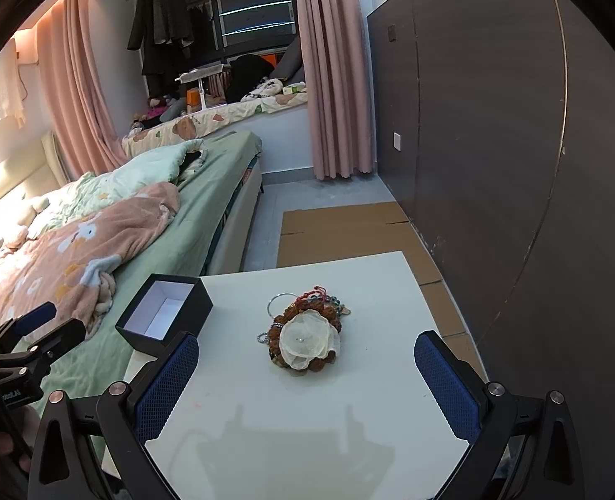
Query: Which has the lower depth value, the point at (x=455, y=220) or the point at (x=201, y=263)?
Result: The point at (x=201, y=263).
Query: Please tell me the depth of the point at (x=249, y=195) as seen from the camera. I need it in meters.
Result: Roughly 1.284 m.
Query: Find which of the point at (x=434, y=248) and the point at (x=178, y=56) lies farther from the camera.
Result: The point at (x=178, y=56).
